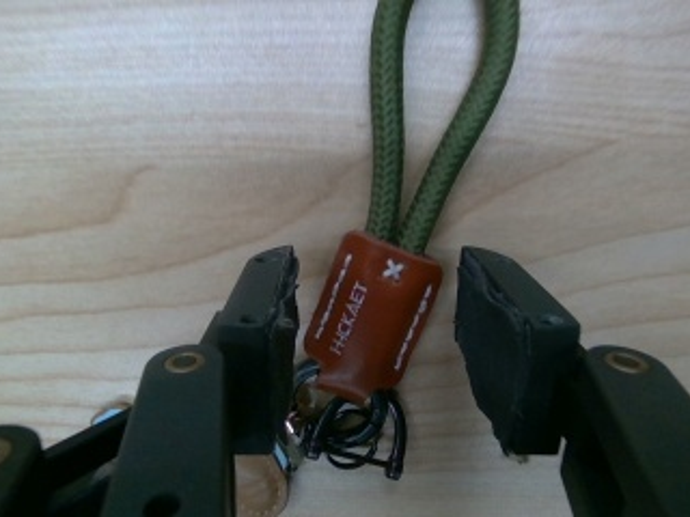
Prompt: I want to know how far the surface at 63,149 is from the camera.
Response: 114 mm

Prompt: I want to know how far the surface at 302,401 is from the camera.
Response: 104 mm

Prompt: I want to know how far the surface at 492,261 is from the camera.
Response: 87 mm

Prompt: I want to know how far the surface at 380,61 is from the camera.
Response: 99 mm

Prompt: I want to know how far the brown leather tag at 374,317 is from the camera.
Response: 105 mm

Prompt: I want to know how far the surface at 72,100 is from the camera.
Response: 111 mm

